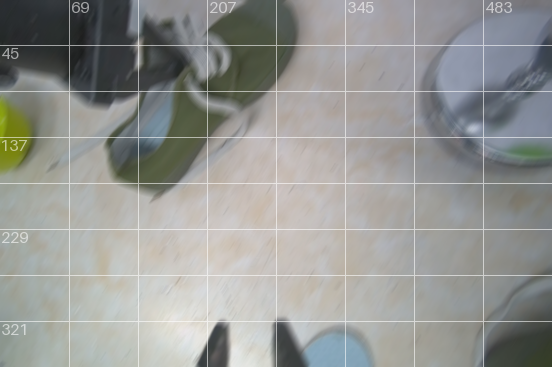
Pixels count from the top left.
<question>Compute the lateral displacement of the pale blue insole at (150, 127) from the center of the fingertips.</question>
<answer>left by 111 mm</answer>
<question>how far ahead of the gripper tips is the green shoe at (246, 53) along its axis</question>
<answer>236 mm</answer>
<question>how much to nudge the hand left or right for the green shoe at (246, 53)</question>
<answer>left by 9 mm</answer>
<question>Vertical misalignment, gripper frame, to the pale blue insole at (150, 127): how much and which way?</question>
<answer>up by 9 mm</answer>
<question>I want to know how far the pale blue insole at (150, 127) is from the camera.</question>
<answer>277 mm</answer>
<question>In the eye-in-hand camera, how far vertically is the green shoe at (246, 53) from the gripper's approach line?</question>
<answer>up by 76 mm</answer>
